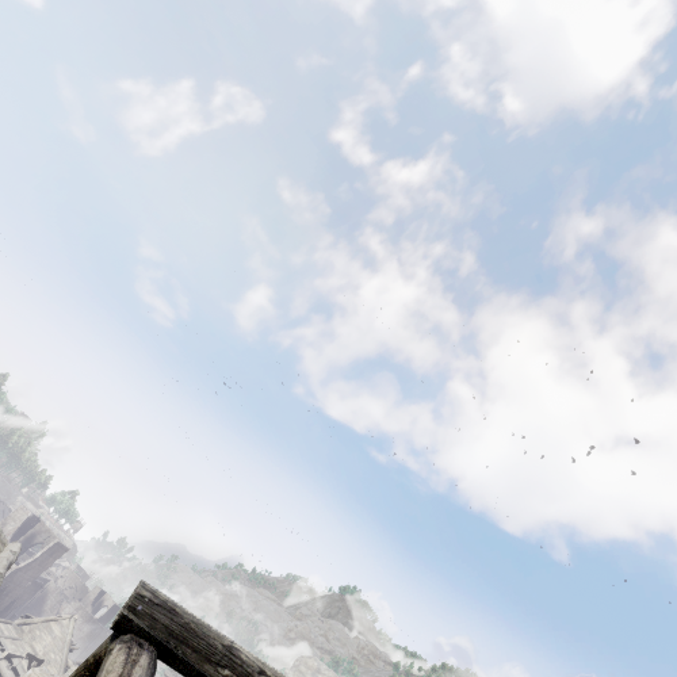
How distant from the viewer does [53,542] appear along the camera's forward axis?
58445 millimetres

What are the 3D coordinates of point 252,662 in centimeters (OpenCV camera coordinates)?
(-82, 329, 488)

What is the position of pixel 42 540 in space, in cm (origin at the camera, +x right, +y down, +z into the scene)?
(-3707, 2516, 6172)

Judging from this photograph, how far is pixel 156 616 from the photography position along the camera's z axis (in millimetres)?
4657

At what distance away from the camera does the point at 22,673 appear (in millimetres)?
35701

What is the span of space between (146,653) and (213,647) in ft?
2.09

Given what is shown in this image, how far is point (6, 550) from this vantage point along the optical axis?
53.6 feet

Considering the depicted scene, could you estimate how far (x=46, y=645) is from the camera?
3879 centimetres

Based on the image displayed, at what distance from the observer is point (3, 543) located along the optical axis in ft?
59.8

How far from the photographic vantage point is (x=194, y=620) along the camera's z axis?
4.84m

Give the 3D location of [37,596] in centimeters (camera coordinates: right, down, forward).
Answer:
(-4773, 4079, 7894)

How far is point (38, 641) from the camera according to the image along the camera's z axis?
129 ft

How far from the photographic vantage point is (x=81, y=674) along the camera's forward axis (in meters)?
4.71
